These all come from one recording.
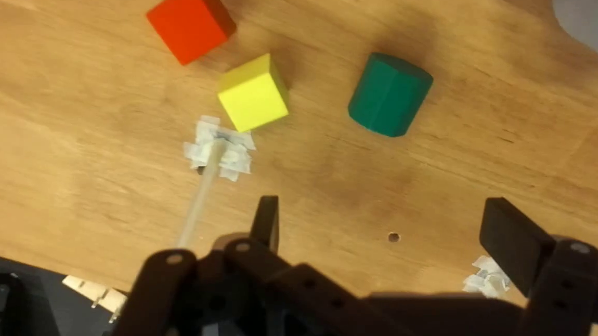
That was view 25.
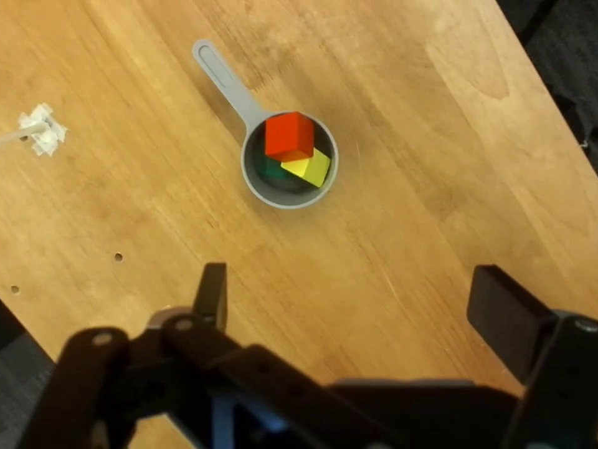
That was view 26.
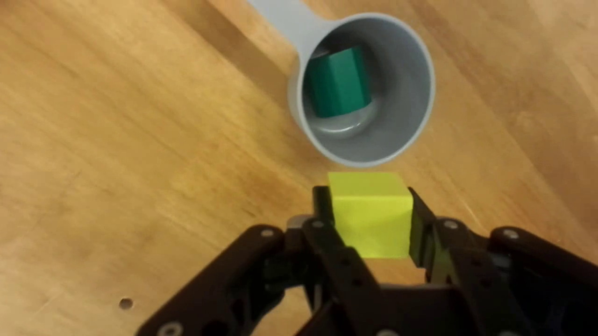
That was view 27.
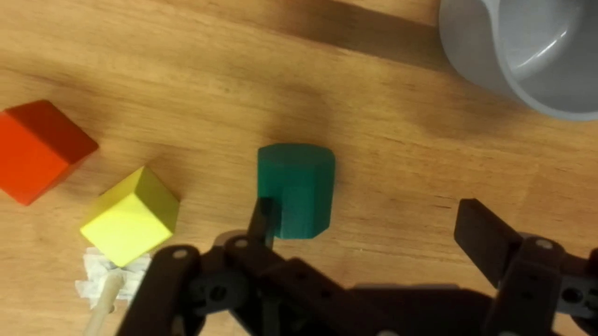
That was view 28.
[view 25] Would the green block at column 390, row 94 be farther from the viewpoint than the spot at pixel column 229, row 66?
Nope
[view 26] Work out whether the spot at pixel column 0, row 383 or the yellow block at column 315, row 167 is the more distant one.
The farther one is the spot at pixel column 0, row 383.
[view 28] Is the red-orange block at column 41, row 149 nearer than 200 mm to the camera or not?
Yep
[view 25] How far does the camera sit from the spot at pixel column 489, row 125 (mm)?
256 mm or so.
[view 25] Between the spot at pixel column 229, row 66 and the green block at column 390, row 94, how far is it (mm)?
Around 103 mm, point to point.
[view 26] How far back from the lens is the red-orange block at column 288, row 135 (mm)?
Around 374 mm.
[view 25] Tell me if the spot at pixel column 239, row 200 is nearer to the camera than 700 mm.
Yep
